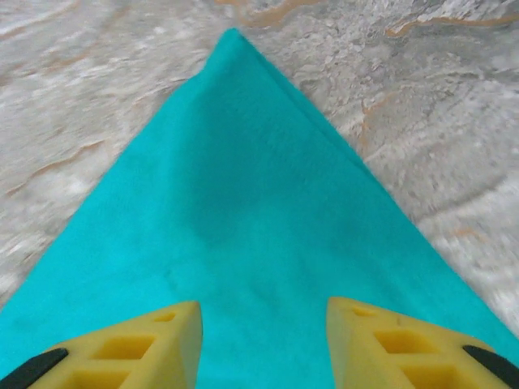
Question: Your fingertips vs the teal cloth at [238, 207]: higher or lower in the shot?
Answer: lower

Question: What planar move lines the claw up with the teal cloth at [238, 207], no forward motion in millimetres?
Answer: left by 10, up by 12

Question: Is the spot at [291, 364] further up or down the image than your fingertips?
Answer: down

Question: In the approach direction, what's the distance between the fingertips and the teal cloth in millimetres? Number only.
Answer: 46

